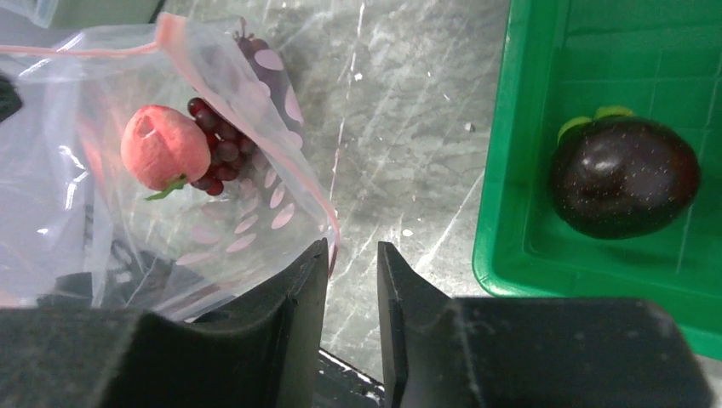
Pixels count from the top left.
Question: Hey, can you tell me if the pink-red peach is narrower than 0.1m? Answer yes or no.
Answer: Yes.

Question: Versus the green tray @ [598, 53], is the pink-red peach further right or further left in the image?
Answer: Left.

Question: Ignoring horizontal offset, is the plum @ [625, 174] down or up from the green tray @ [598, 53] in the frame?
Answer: Down.

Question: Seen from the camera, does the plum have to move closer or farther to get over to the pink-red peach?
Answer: Farther.

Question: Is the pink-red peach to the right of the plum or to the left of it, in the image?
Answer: Left.

